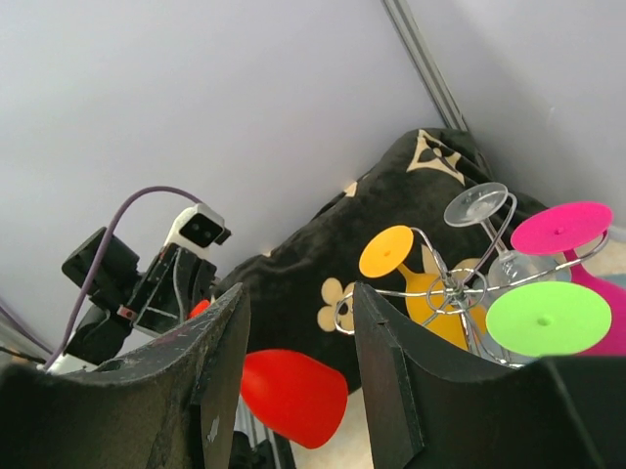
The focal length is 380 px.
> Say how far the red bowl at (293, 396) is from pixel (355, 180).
0.594m
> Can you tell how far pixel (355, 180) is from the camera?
0.870m
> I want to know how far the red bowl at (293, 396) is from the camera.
0.358m
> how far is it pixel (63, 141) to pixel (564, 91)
0.849m
